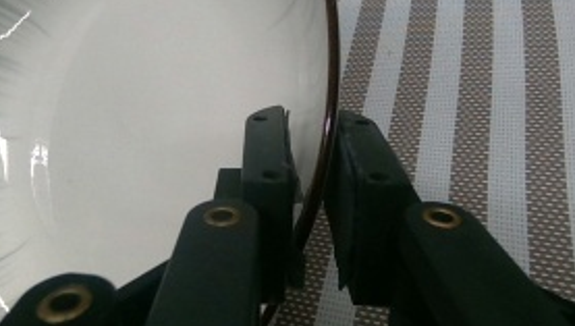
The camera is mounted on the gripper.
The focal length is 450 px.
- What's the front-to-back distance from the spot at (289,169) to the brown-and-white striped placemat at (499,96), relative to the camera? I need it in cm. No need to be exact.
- Around 8 cm
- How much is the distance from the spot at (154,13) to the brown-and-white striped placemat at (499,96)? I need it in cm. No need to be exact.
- Around 13 cm
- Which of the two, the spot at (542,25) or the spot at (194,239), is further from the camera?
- The spot at (542,25)
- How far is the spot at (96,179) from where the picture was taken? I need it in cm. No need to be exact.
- Around 17 cm
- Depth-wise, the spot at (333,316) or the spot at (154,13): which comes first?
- The spot at (333,316)
